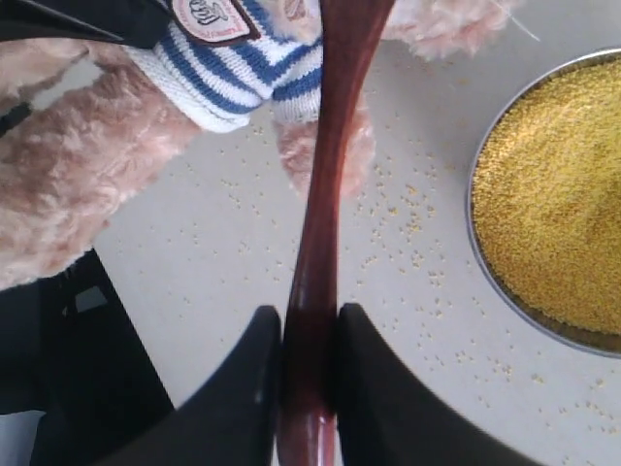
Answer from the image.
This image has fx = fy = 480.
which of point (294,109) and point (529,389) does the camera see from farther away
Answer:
Point (529,389)
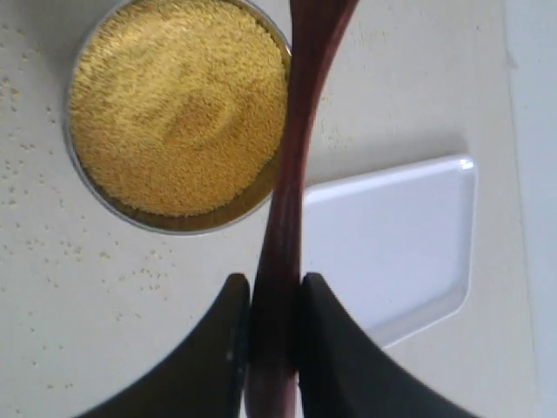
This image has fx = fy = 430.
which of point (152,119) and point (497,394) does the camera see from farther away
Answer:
Point (497,394)
